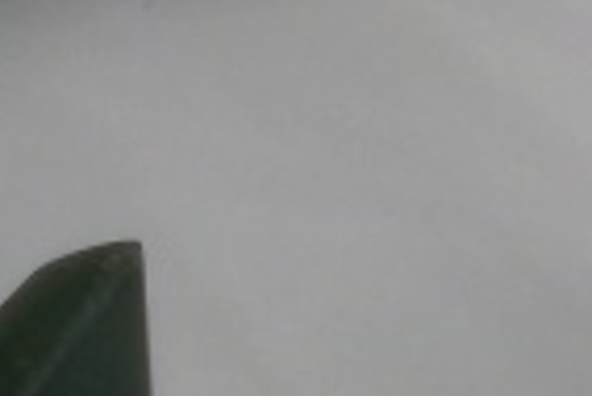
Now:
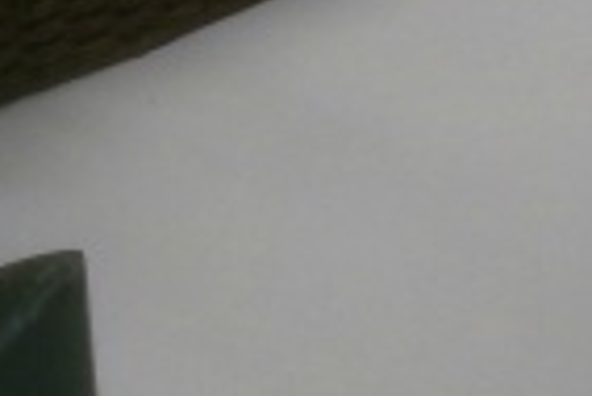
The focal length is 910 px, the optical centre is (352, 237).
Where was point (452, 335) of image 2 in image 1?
out of view
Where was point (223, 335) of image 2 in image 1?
hidden
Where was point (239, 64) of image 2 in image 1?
out of view
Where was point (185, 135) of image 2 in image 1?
[168, 63]
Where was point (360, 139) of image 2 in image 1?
[351, 119]
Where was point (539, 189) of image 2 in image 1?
[520, 243]
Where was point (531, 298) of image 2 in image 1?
out of view
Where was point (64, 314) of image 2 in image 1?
on the gripper
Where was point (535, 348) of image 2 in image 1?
out of view
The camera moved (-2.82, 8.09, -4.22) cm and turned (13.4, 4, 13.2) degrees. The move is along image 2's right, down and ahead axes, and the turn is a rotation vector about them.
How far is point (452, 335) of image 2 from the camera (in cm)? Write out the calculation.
Match in image 1: out of view, so can't triangulate
Depth by eye ≈ 28.0 cm
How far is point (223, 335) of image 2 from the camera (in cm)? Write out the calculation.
Match in image 1: hidden, so can't triangulate
Depth by eye ≈ 28.8 cm
